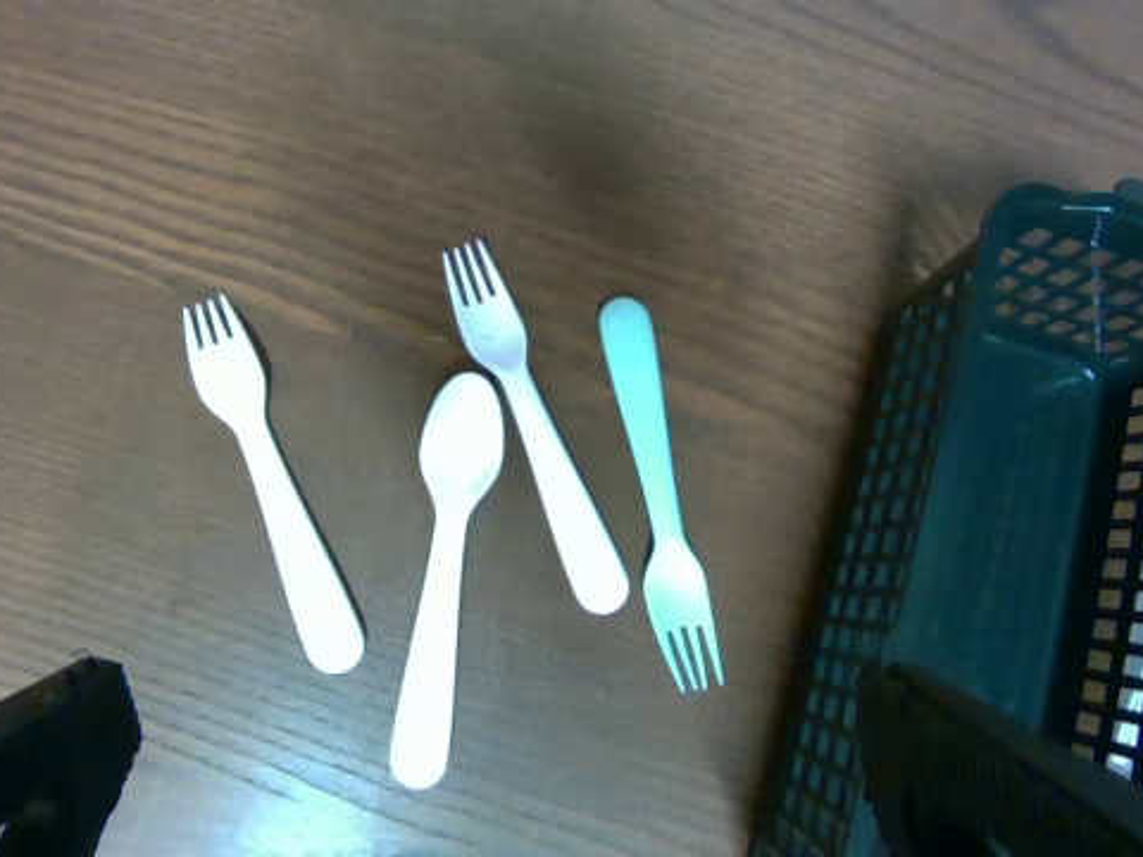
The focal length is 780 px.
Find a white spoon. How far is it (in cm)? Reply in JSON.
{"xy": [463, 429], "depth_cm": 31.1}
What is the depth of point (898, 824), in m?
0.084
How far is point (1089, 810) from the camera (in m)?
0.061
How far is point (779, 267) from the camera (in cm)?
34.1
